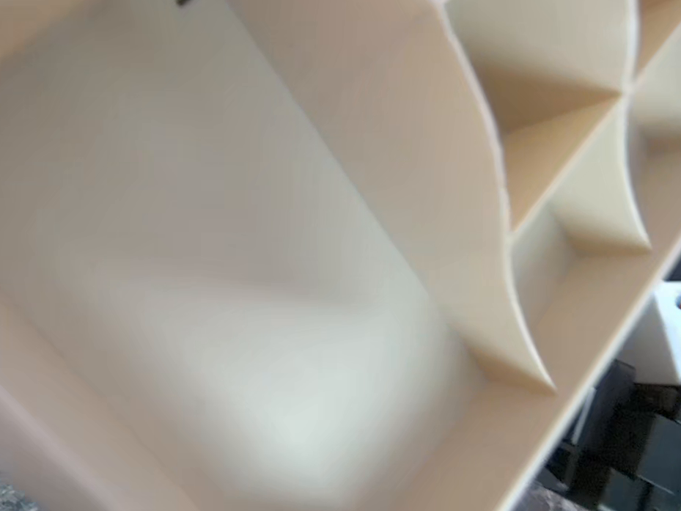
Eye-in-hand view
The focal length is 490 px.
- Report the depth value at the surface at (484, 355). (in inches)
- Approximately 5.9 in.
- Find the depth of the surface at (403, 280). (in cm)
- Approximately 14.6 cm.
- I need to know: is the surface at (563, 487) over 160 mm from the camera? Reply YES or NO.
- YES.
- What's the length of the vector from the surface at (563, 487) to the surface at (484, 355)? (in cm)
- Approximately 14.3 cm.
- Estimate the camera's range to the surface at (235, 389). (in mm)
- Approximately 122 mm.
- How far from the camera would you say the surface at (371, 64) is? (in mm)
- Approximately 106 mm.
